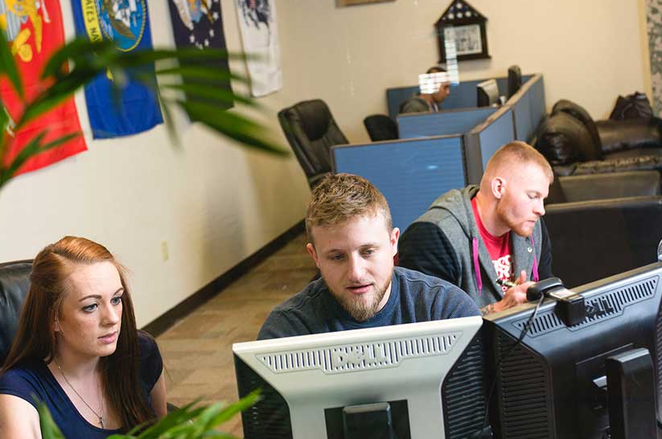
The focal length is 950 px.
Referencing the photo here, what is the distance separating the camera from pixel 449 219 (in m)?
2.60

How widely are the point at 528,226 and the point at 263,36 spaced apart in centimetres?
417

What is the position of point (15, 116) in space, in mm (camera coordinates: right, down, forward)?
(-1121, -368, 3389)

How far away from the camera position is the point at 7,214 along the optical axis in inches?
151

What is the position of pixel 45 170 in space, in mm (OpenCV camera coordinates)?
(-1223, -213, 4090)

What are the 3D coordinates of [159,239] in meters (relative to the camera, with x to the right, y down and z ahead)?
(-0.91, 0.10, 5.09)

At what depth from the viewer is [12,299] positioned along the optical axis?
2.24 metres

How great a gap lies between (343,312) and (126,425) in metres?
0.59

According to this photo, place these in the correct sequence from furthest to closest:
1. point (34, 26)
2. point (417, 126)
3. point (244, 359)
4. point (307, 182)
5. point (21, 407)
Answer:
point (307, 182), point (417, 126), point (34, 26), point (21, 407), point (244, 359)

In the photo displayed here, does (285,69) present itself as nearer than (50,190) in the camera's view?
No

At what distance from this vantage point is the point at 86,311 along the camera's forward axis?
6.65ft

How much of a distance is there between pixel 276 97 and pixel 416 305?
4.92 metres

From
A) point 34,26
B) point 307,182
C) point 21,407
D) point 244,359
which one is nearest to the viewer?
point 244,359

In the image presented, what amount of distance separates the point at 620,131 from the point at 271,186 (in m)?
2.45

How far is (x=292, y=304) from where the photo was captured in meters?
1.93

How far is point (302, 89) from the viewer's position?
6.81 metres

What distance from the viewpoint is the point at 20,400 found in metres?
1.94

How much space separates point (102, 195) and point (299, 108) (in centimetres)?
186

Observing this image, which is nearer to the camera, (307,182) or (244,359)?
(244,359)

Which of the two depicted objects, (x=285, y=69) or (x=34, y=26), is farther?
(x=285, y=69)

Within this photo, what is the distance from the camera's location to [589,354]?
4.79ft

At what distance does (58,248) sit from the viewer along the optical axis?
6.73 feet

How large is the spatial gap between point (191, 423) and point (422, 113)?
3.97 meters
